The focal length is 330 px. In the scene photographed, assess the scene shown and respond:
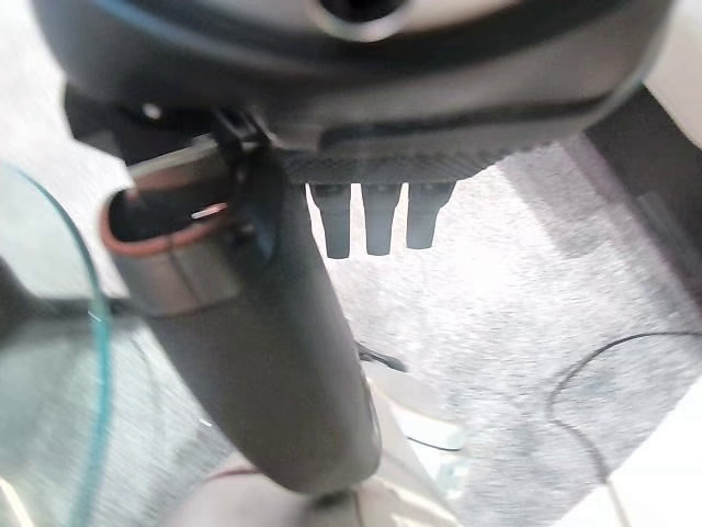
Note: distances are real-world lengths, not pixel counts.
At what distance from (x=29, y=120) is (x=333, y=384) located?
923 mm

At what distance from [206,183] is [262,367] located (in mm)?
36

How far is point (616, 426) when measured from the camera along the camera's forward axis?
53.3 cm

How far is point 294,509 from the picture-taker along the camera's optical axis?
11.6 centimetres

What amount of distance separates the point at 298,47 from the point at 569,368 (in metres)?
0.65

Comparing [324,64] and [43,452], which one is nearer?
[324,64]

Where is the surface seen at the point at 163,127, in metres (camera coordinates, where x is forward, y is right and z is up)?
(0.050, -0.028, 0.022)

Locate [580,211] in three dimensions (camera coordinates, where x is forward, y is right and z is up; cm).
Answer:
(58.4, 41.2, 11.0)

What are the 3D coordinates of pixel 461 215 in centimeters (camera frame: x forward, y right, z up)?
(58.4, 19.9, 10.3)

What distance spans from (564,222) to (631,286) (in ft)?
0.51

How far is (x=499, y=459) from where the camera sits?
527 mm

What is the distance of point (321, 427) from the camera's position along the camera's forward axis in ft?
0.26

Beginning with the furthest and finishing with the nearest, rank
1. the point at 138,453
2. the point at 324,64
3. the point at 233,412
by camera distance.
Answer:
the point at 138,453, the point at 233,412, the point at 324,64

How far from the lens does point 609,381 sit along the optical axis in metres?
0.54

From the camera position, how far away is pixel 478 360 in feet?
1.80

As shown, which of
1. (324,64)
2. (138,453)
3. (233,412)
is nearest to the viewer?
(324,64)

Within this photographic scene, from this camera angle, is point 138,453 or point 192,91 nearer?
point 192,91

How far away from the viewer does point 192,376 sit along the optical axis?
6.5 cm

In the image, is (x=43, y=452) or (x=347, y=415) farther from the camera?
(x=43, y=452)

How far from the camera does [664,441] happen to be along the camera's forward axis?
530mm

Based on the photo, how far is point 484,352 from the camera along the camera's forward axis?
0.55m

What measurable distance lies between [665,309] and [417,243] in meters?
0.67

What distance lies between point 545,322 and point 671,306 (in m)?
0.22
